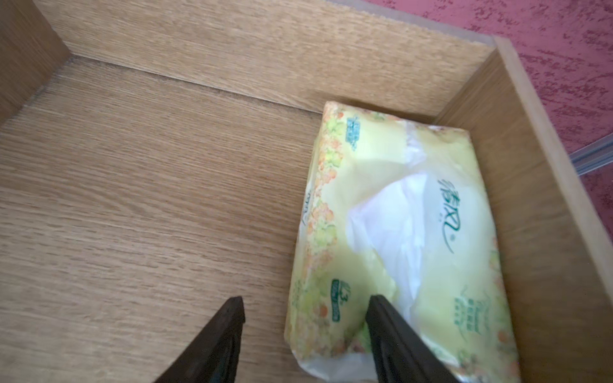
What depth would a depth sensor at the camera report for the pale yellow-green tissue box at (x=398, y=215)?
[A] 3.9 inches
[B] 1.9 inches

[A]

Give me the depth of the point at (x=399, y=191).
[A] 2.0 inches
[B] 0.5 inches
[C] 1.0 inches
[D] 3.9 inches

[D]

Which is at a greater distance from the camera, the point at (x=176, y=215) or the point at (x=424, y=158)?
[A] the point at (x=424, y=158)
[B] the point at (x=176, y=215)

[B]

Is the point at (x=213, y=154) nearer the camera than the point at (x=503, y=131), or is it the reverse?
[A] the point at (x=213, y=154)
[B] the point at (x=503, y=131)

[B]

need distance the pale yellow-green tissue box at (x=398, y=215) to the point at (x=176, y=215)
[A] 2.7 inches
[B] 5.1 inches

[B]

